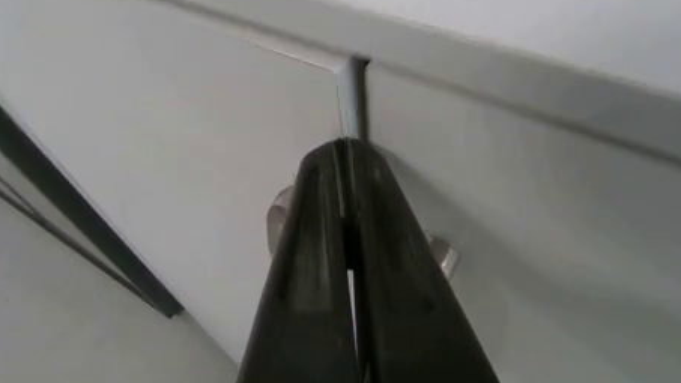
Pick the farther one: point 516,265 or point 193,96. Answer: point 193,96
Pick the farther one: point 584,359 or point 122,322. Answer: point 122,322
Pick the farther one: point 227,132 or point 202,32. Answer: point 227,132
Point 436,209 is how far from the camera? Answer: 134 mm
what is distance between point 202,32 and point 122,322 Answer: 1003 mm
